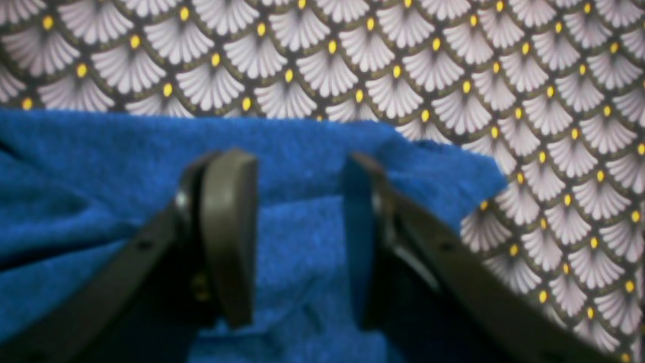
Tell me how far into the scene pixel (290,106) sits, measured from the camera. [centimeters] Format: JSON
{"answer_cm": 21.0}

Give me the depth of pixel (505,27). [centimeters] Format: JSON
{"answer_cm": 25.0}

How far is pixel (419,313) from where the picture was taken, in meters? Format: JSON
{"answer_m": 0.080}

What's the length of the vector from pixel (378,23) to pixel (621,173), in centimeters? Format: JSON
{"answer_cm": 16.7}

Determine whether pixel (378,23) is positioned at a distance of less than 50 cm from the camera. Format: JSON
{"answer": true}

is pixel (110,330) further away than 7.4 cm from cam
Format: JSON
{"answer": false}

